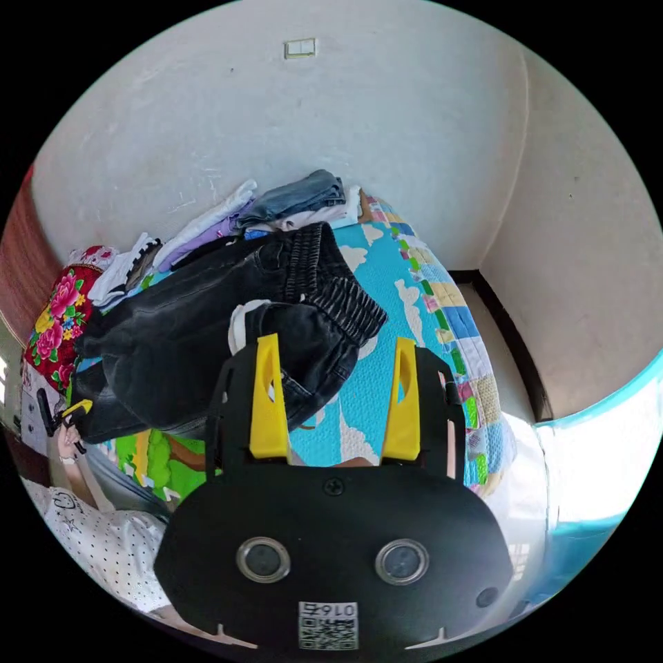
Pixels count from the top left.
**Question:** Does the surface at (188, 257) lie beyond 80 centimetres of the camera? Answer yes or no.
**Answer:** No.

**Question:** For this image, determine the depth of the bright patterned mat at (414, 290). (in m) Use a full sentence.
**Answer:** In this image, the depth of the bright patterned mat at (414, 290) is roughly 0.349 metres.

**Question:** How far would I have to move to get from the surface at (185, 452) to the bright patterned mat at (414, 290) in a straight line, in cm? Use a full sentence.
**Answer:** The bright patterned mat at (414, 290) lies at a distance from the surface at (185, 452) of about 49.5 centimetres.

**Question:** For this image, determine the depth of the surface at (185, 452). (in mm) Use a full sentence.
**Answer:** The surface at (185, 452) is at a depth of 222 millimetres.

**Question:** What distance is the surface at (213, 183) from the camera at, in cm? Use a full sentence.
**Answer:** From the lens, the surface at (213, 183) is about 59.3 centimetres away.

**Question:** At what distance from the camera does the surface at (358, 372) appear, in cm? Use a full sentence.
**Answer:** The distance between the lens and the surface at (358, 372) is 27.0 centimetres.

